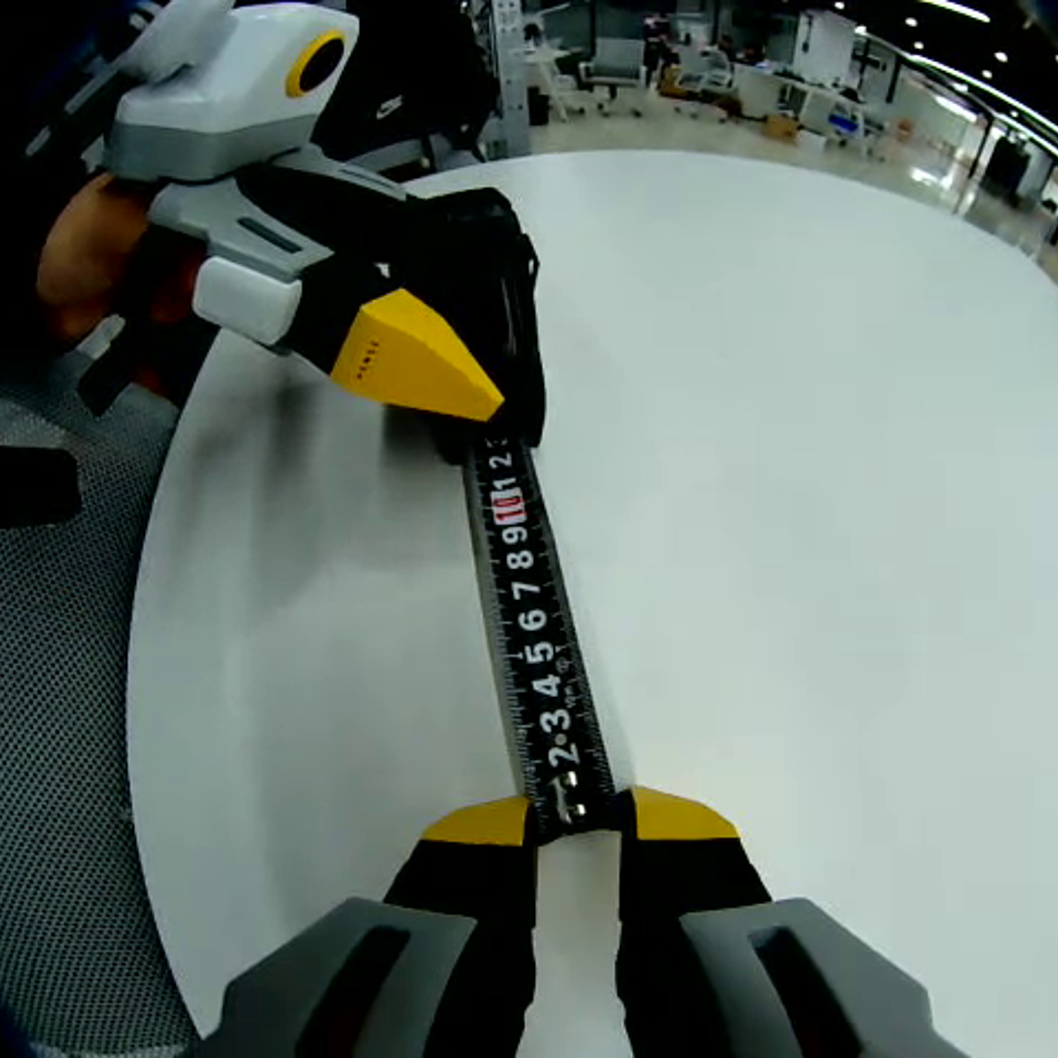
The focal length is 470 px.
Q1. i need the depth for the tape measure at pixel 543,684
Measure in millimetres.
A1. 119mm

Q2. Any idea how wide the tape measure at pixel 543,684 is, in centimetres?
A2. 2cm

